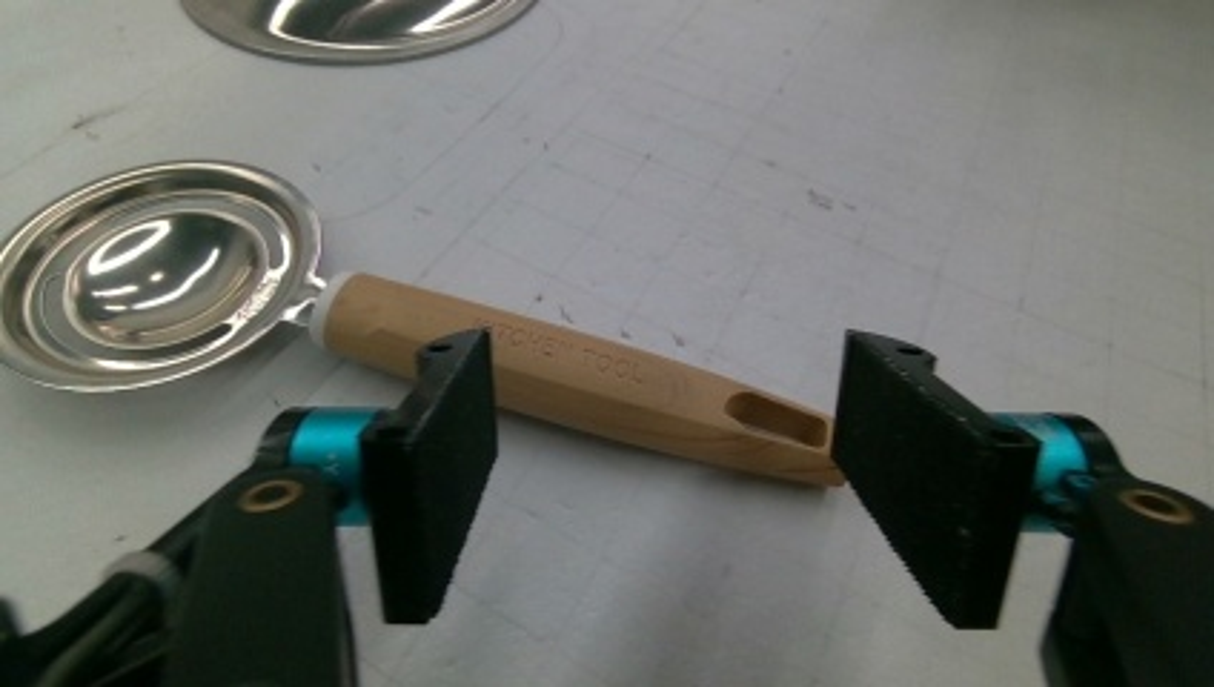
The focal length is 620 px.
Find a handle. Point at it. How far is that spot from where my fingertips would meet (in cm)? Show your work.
Where the fingertips would meet: pixel (660, 384), depth ≈ 11.4 cm
Handle: pixel (571, 379), depth ≈ 13.3 cm
Forward = object depth − fingertip depth = 13.3 − 11.4 = 1.9 cm
Right of the fingertips ≈ -1.7 cm
Down from the fingertips ≈ 0.0 cm
Straight-line distance = √(forward² + right² + down²) = √(1.9² + (-1.7)² + 0.0²) = 2.5 cm
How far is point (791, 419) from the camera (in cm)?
13.6
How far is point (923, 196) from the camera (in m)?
0.200
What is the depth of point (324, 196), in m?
0.182
